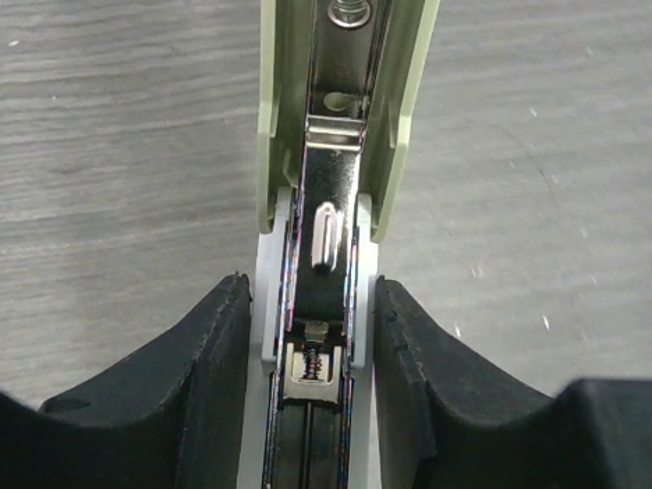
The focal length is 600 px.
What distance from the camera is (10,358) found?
0.651 ft

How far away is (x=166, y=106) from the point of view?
0.203m

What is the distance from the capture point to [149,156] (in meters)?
0.203

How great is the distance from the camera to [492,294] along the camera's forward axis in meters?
0.223

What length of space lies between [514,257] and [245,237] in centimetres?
9.9

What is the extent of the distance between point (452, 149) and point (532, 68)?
44 mm

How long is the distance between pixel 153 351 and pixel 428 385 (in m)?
0.044

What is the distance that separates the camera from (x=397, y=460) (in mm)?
101

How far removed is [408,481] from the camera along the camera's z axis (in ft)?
0.284

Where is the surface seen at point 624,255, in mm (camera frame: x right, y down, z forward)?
(114, 4, 230)

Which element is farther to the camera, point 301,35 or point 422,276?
point 422,276

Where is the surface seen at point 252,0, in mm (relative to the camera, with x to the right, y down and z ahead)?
(-25, -85, 206)

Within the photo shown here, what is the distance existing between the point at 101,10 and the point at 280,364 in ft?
0.478

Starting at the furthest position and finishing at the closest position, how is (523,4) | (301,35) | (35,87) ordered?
(523,4)
(35,87)
(301,35)

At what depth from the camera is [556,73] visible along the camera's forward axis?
224mm

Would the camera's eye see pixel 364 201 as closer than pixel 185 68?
Yes

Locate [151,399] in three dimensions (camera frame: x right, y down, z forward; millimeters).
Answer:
(-23, 20, 79)

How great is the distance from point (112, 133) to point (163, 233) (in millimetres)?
38

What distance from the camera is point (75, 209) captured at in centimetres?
20.0

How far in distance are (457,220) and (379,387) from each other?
0.110 m

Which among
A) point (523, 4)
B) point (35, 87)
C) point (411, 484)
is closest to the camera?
point (411, 484)

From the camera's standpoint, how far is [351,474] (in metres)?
0.118

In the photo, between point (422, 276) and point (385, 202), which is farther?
point (422, 276)
